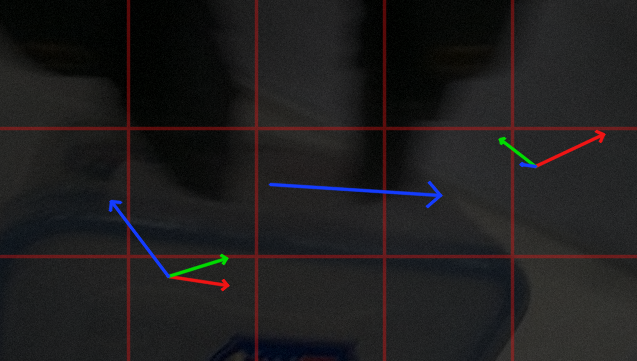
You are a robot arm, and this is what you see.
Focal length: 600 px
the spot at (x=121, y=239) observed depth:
114 mm
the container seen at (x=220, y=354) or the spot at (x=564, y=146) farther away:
The spot at (x=564, y=146)
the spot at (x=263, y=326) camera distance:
134 mm
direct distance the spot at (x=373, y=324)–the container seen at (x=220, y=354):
36 mm
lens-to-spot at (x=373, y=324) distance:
142 mm
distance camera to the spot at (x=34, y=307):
117 mm
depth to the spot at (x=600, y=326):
252 mm
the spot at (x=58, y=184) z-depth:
117 mm
